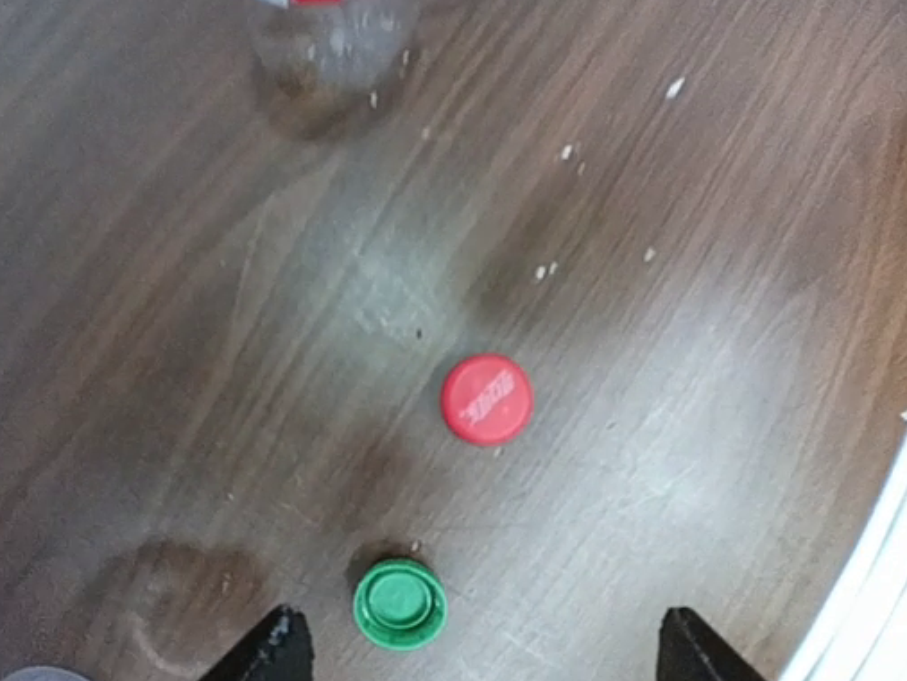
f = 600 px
By my estimate, the green cap near (400,604) is 19.1 centimetres from the camera.
The image puts the red cap near (486,400) at a depth of 19.4 centimetres.
Side to side, the width of the red cap near (486,400) is about 3.0 centimetres.
The table near (750,239) appears at a camera distance of 23.0 centimetres.
